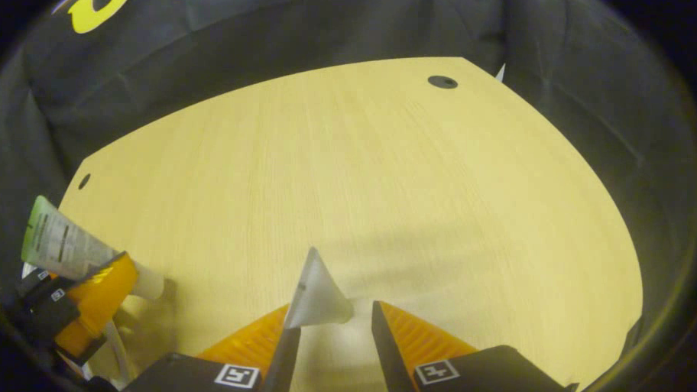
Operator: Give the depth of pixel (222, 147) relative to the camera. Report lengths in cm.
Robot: Approximately 30.8 cm.
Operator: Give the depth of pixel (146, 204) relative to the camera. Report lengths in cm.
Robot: Approximately 26.0 cm.
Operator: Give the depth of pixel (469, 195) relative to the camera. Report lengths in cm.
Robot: Approximately 22.0 cm.
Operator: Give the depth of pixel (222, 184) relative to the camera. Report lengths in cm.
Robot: Approximately 26.3 cm.
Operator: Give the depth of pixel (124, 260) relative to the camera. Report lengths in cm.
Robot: Approximately 12.5 cm.
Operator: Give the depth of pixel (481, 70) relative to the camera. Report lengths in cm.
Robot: Approximately 39.6 cm.
